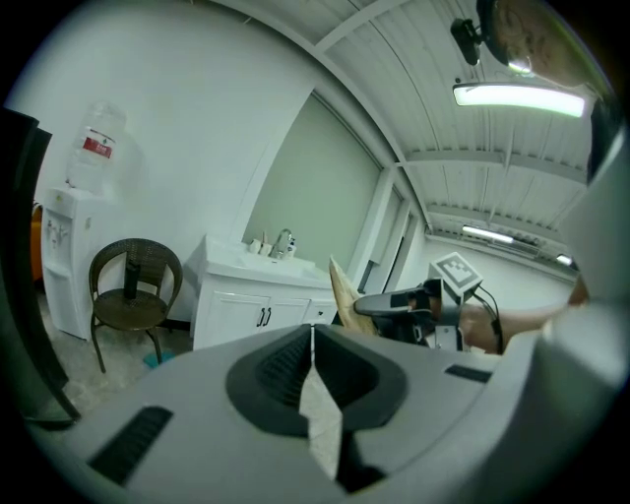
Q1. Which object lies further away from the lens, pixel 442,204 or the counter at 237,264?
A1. Pixel 442,204 is farther.

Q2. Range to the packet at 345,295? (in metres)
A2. About 0.23 m from the camera.

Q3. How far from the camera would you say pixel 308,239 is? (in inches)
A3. Close to 62 in.

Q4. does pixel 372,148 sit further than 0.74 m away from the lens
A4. yes

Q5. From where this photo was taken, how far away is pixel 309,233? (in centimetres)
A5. 157 cm from the camera.

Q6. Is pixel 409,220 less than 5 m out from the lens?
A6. yes

